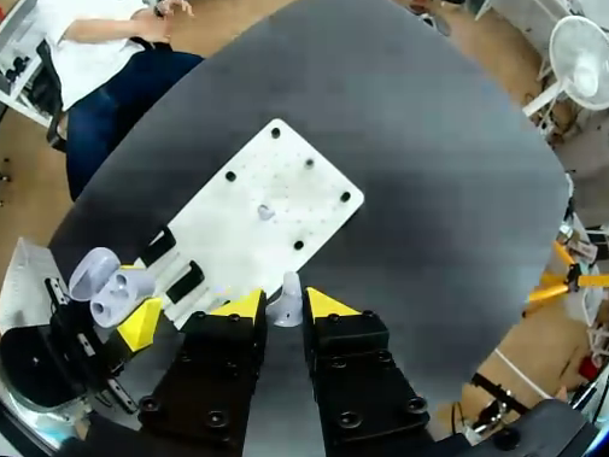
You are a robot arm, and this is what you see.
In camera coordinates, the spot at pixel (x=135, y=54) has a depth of 593 mm.
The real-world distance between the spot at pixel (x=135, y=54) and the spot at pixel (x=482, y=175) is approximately 1052 mm.
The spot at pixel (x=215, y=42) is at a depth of 1137 mm.
